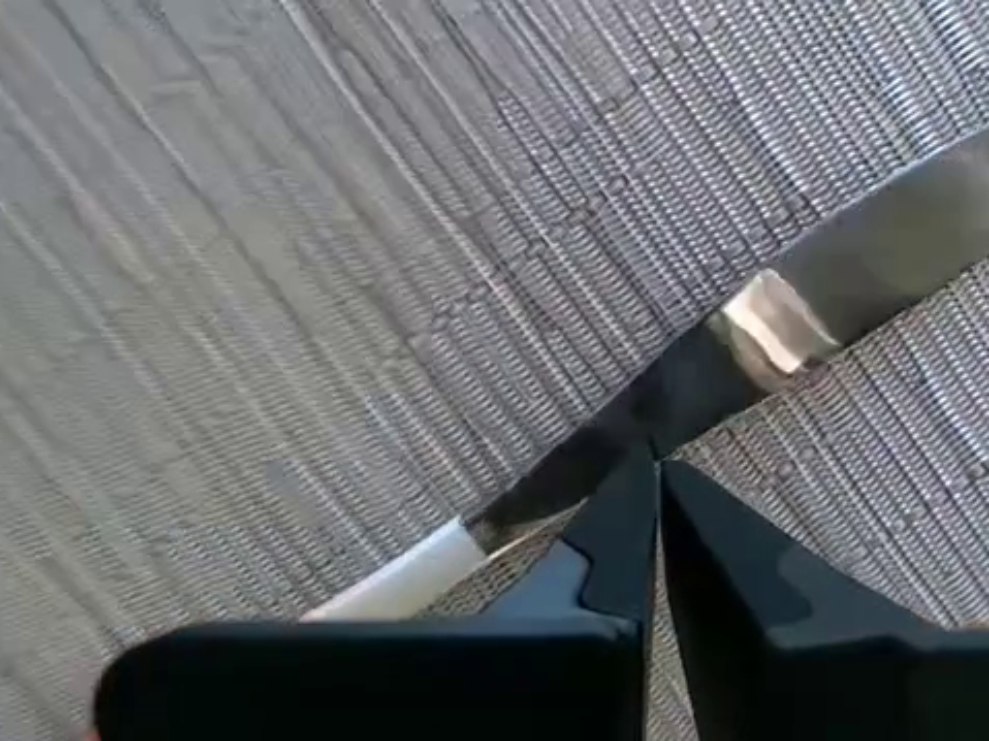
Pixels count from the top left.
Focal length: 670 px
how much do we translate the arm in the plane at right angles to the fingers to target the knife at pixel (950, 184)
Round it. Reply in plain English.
Shift it 5 cm right and 5 cm up.
